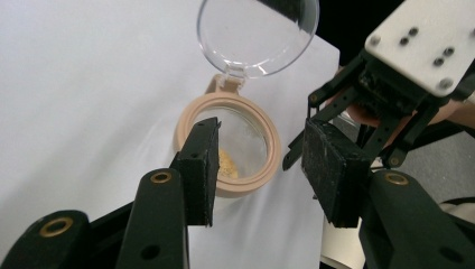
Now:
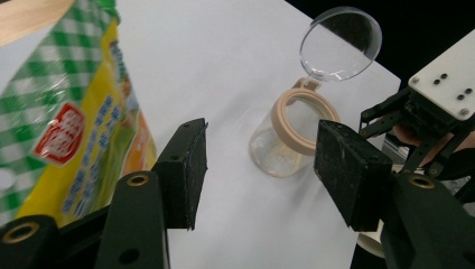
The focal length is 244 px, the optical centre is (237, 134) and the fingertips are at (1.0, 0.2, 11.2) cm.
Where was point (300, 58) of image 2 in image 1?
[202, 49]
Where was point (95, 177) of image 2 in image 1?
out of view
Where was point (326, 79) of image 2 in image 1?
[249, 73]
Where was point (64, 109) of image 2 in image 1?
out of view
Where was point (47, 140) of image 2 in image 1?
out of view
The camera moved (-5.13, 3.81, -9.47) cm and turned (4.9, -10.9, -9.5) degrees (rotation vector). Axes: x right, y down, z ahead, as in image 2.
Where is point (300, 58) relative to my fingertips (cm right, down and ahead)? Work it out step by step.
Same point in image 1: (202, 49)
Lens distortion: small
With the camera's turn undone = (202, 49) rotated by (-4.9, 10.9, 9.5) degrees = (261, 71)
Parallax in x = 261 - 300 = -39 px
Pixels from centre = 261 - 237 = 24 px
Depth = (focal length * move right - pixels from centre * move ahead) / parallax = (244 * (-5.13) - 24 * (-9.47)) / (-39) = (-1251.72 - (-227.28)) / (-39) = -1024.44 / (-39) = 26.3 cm
Right of the camera = (x - centre x) * depth / focal length = (300 - 237) * 26.3 / 244 = 6.8 cm
Down from the camera = (y - centre y) * depth / focal length = (58 - 134) * 26.3 / 244 = -8.2 cm
Offset = (right, down, depth) - fingertips = (6.8, -8.2, 26.3) - (1.0, 0.2, 11.2) = (5.8, -8.4, 15.1) cm
Would the fingertips close on that exact spot? no
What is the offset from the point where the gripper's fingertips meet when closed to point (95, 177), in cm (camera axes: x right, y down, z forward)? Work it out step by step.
Same point in image 1: out of view, so can't triangulate
Depth by eye ~ 12.6 cm
Right of the camera = (x - centre x) * depth / focal length = (95 - 237) * 12.6 / 244 = -7.3 cm
Down from the camera = (y - centre y) * depth / focal length = (177 - 134) * 12.6 / 244 = 2.2 cm
Offset = (right, down, depth) - fingertips = (-7.3, 2.2, 12.6) - (1.0, 0.2, 11.2) = (-8.3, 2.0, 1.4) cm
Would the fingertips close on that exact spot? no
